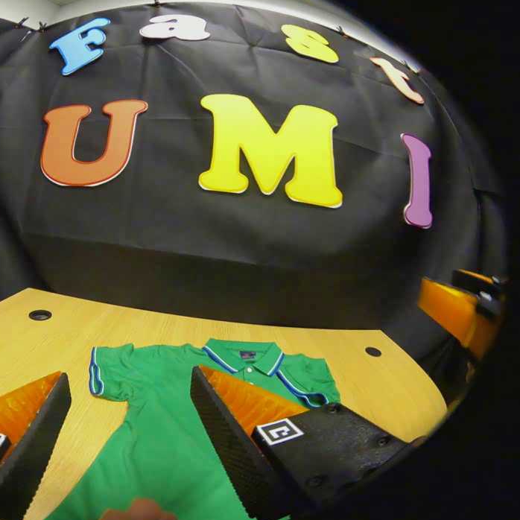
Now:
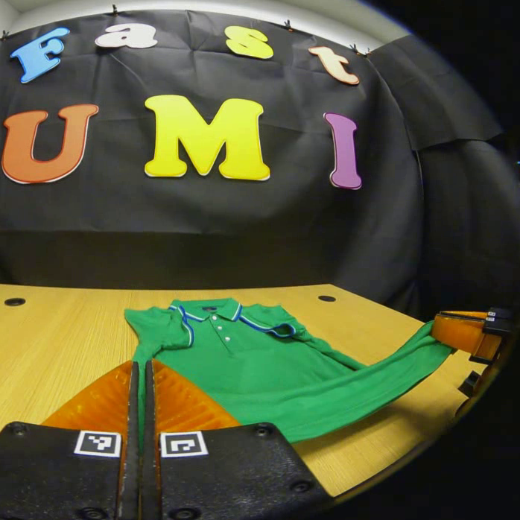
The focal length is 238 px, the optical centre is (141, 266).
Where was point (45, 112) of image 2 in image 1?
[88, 107]
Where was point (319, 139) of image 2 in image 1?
[396, 164]
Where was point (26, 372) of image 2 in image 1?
hidden
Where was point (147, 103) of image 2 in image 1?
[204, 102]
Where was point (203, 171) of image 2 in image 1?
[266, 190]
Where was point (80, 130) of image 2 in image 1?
[127, 128]
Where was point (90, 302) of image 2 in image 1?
[119, 328]
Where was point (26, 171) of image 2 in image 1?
[66, 172]
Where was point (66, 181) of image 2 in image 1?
[110, 187]
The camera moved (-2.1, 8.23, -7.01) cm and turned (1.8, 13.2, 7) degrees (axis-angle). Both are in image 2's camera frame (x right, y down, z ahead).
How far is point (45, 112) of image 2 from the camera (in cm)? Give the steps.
Match in image 1: (88, 107)
Lens distortion: too large to triangulate
Depth: about 54.2 cm
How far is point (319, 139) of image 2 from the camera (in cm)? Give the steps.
Match in image 1: (396, 164)
Lens distortion: too large to triangulate
Depth: about 48.4 cm
